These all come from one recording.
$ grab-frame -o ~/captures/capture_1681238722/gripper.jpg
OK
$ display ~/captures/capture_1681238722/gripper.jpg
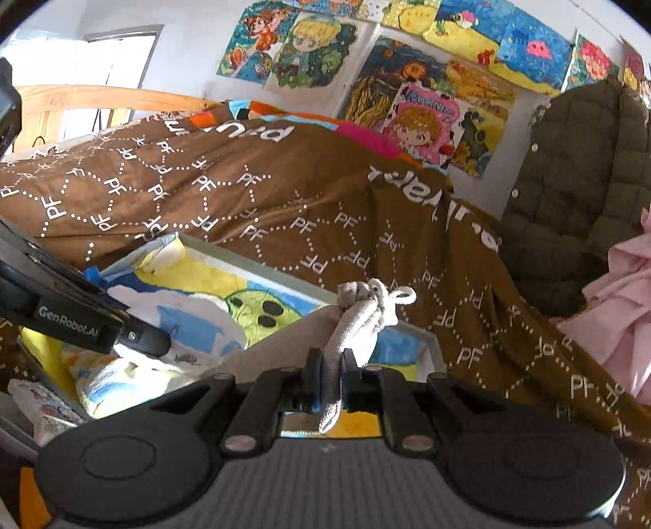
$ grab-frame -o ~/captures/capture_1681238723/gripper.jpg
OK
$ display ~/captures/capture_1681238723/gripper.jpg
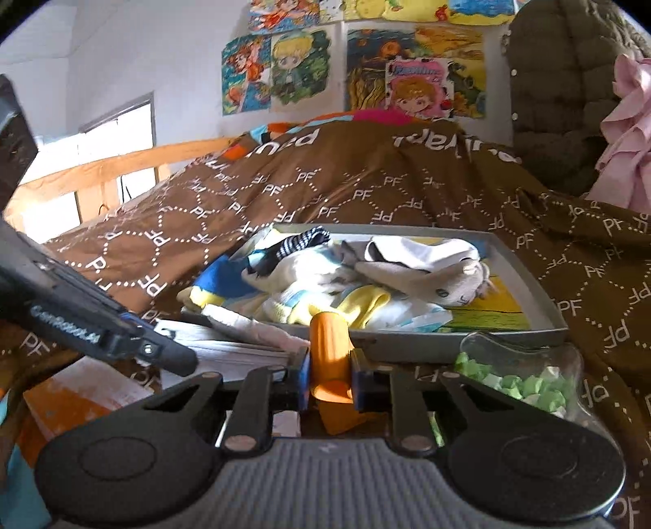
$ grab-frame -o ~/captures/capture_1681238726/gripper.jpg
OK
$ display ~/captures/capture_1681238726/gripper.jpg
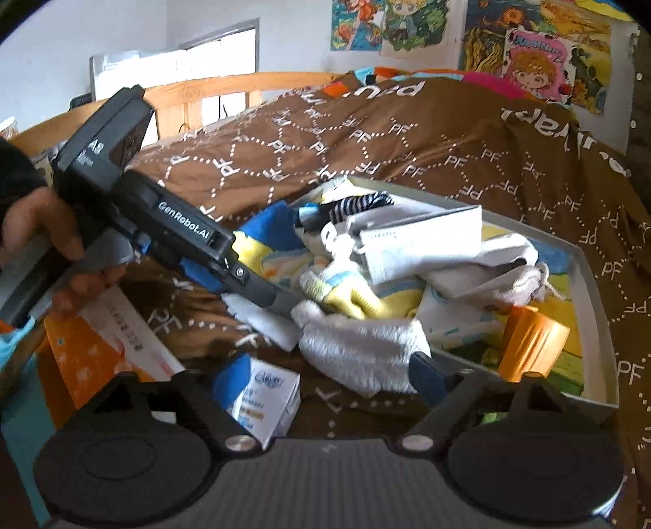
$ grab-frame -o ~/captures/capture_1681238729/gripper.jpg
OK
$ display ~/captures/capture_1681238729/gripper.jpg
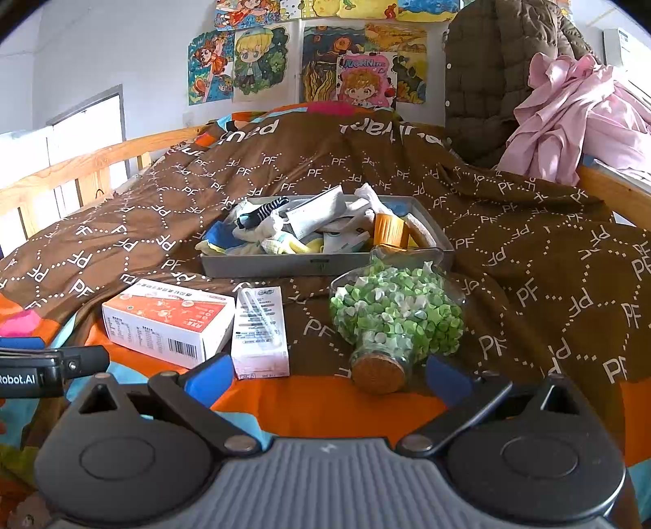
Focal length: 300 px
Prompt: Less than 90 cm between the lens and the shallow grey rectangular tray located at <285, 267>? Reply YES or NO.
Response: YES

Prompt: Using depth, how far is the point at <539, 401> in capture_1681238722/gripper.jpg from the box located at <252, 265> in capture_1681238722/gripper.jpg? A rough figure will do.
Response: 38 cm

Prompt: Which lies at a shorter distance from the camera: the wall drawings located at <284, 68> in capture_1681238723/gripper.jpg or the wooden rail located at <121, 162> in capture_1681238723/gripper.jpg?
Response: The wooden rail

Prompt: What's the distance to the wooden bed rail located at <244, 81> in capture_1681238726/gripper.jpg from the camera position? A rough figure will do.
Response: 62 cm

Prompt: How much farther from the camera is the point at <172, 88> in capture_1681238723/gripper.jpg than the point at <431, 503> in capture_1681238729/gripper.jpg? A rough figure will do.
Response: 109 cm

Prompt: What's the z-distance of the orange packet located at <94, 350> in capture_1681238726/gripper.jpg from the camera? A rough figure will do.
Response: 15 cm

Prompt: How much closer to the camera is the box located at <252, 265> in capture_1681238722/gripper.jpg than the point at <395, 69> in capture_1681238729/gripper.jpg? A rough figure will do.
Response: 62 cm

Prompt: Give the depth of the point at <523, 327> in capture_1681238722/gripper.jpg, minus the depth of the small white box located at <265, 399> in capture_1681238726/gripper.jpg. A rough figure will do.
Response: 15 cm

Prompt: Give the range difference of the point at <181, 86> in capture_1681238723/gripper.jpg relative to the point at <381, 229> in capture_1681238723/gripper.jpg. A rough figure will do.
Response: 68 cm

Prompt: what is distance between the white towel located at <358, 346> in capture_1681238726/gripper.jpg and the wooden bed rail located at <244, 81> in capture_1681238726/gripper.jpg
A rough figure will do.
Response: 74 cm

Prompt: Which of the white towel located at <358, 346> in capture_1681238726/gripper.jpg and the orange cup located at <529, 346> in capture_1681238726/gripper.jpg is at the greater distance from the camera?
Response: The white towel

